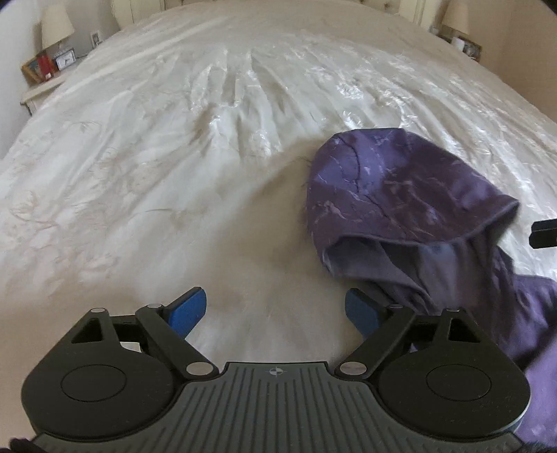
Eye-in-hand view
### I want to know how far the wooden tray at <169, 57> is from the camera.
The camera can't see the wooden tray from here.

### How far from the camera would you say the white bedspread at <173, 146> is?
10.8 inches

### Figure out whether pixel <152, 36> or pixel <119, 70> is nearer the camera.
pixel <119, 70>

